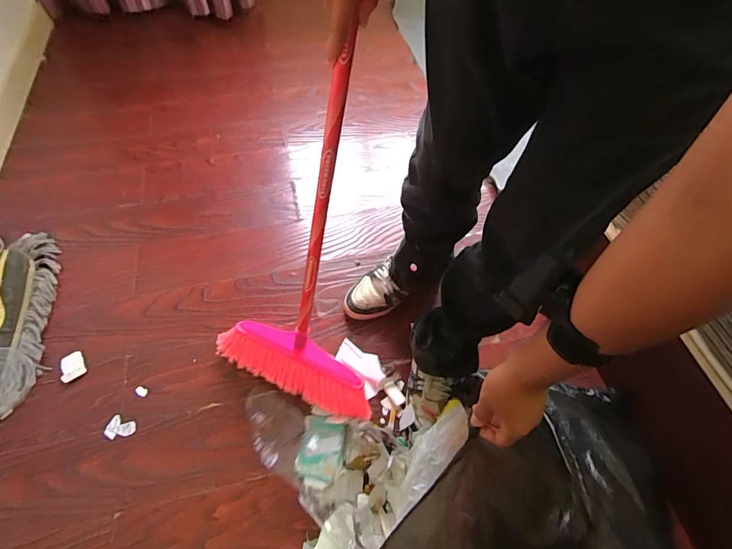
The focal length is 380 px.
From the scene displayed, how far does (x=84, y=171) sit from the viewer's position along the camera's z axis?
106.6 centimetres

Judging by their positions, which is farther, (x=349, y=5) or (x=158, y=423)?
(x=158, y=423)

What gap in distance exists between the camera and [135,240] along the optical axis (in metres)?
0.946

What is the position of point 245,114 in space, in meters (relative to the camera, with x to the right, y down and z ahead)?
(-0.384, -0.510, 1.209)

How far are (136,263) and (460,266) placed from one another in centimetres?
76.5

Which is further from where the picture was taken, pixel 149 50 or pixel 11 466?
pixel 149 50

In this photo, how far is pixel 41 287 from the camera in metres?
0.853

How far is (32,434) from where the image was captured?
0.713 m

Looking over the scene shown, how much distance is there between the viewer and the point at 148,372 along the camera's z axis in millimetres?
784

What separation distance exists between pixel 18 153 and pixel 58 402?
0.776m

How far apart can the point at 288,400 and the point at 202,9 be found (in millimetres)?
1475

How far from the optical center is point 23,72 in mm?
1200

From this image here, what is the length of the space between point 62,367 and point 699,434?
1166 millimetres

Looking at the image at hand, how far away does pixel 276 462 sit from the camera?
70.7 cm

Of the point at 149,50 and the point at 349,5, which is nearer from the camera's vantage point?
the point at 349,5

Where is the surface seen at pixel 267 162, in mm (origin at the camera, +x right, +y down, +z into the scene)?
(-287, -329, 1112)

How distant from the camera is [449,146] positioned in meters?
0.453

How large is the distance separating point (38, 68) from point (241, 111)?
68.9cm

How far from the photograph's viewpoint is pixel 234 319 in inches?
33.60

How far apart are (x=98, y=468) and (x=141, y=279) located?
39.9cm

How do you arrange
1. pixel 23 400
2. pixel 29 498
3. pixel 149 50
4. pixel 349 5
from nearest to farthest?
1. pixel 349 5
2. pixel 29 498
3. pixel 23 400
4. pixel 149 50

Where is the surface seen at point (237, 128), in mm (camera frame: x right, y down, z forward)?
(-399, -454, 1181)

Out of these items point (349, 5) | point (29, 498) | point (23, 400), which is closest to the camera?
point (349, 5)
